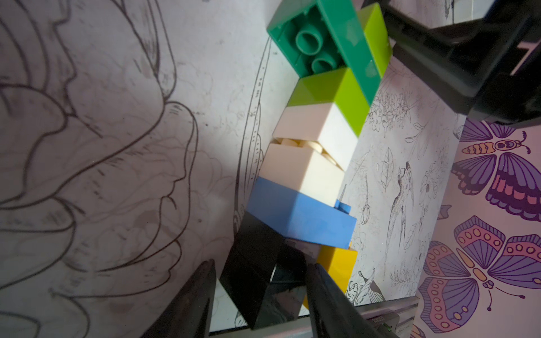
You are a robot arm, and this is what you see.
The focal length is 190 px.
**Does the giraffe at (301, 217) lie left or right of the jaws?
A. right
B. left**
A

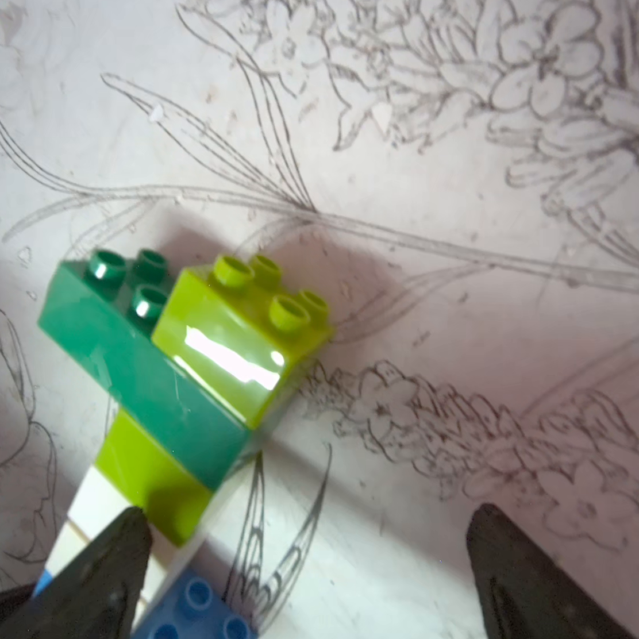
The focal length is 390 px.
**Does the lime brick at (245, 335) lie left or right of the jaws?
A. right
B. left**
B

